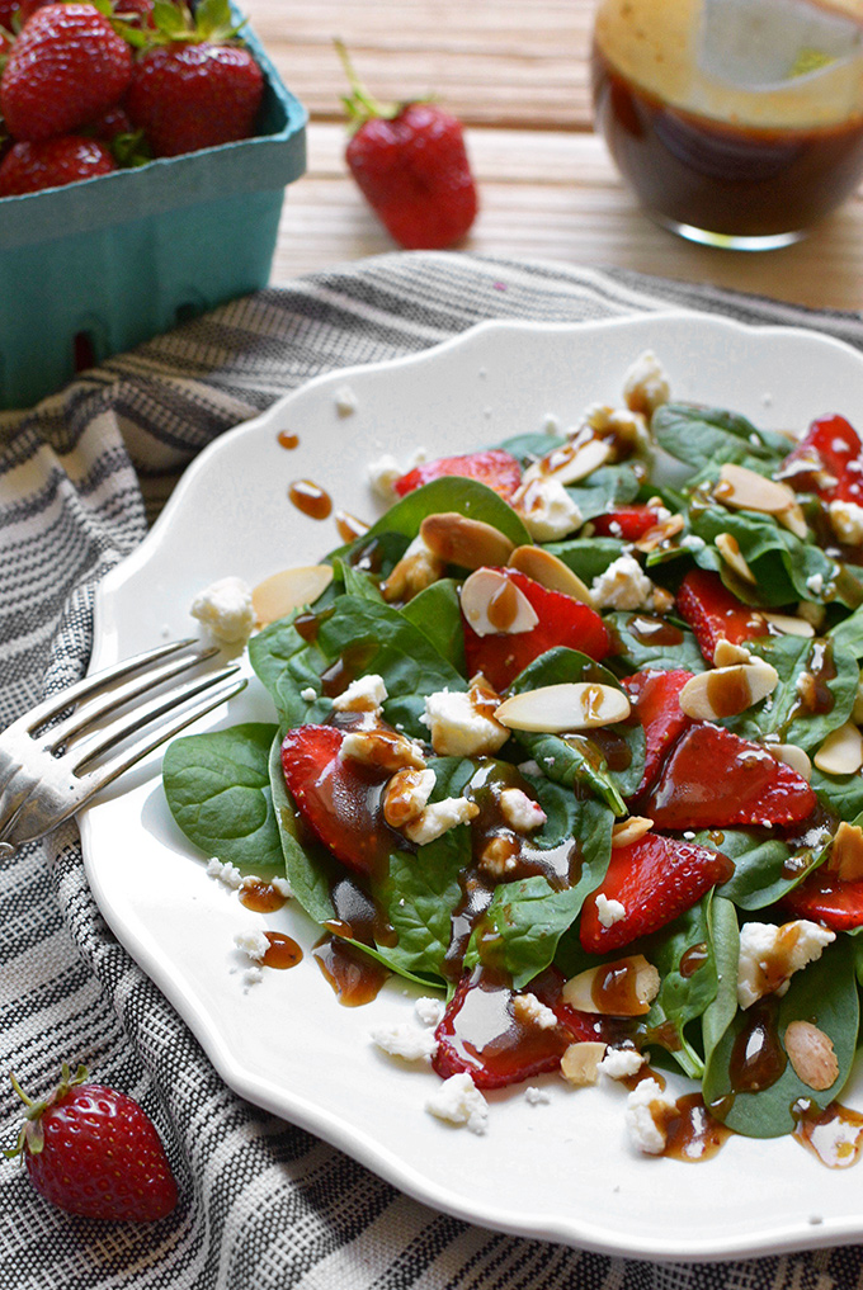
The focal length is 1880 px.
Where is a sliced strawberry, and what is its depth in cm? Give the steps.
Position in the image: (725, 784)
Endpoints: (656, 780), (814, 793)
Size in the image = √((814 - 656)² + (793 - 780)²) = 159 px
Physical size ≈ 2.7 cm
Depth = focal length · physical size / size in the image = 1880 · 2.7 / 159 = 31.9 cm
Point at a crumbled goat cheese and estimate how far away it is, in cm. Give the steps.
Position in the image: (776, 957)
Endpoints: (736, 986), (817, 924)
Size in the image = √((817 - 736)² + (986 - 924)²) = 102 px
Physical size ≈ 1.6 cm
Depth = focal length · physical size / size in the image = 1880 · 1.6 / 102 = 29.5 cm
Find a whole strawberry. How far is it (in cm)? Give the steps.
Position in the image: (410, 168)
Endpoints: (335, 45), (454, 242)
Size in the image = √((454 - 335)² + (242 - 45)²) = 230 px
Physical size ≈ 5.9 cm
Depth = focal length · physical size / size in the image = 1880 · 5.9 / 230 = 48.2 cm
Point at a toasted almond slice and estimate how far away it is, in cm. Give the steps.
Position in the image: (564, 707)
Endpoints: (494, 713), (628, 702)
Size in the image = √((628 - 494)² + (713 - 702)²) = 134 px
Physical size ≈ 2.3 cm
Depth = focal length · physical size / size in the image = 1880 · 2.3 / 134 = 32.3 cm
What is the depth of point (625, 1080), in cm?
29.6
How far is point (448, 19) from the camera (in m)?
0.57
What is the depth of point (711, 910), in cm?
30.5
